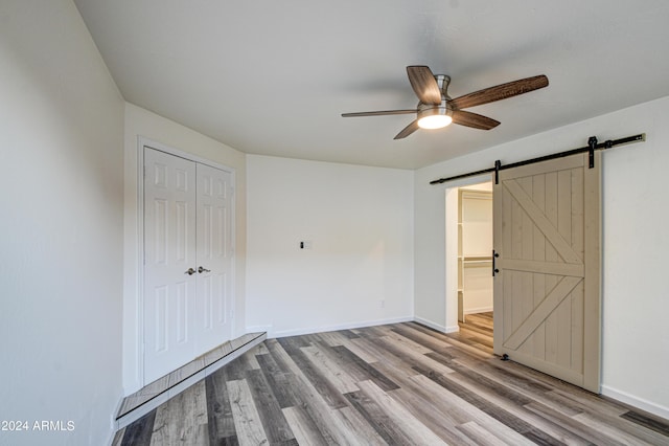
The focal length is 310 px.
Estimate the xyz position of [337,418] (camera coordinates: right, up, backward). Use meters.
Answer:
(0.02, -1.54, -2.43)

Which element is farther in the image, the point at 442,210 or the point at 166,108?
the point at 442,210

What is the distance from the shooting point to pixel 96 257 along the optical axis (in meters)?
1.91

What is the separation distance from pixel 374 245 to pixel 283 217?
5.03 ft

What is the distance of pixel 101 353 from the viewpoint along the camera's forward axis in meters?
2.00

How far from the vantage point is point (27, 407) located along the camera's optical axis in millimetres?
1101

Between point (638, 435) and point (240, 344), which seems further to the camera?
point (240, 344)

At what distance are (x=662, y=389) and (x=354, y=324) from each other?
10.7 ft

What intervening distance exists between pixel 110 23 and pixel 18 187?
1054mm

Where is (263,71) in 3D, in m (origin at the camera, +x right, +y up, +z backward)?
(-0.47, 1.00, -2.03)

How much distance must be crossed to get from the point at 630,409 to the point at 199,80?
4.23 meters

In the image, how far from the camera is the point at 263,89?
2.29 metres

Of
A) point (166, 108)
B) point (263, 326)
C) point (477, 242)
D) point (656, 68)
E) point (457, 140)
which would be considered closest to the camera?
point (656, 68)

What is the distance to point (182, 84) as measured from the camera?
2238 millimetres

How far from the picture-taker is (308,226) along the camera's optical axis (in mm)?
4535

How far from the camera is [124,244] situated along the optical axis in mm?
2543

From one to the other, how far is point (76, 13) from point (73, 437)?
2061 mm

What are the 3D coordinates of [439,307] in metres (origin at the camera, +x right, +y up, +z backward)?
(1.58, -1.26, -4.62)

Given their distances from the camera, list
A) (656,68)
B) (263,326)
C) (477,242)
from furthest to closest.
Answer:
1. (477,242)
2. (263,326)
3. (656,68)

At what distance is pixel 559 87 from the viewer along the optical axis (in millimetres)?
2234

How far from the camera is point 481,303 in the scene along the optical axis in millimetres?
5797

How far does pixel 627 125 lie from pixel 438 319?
10.4ft
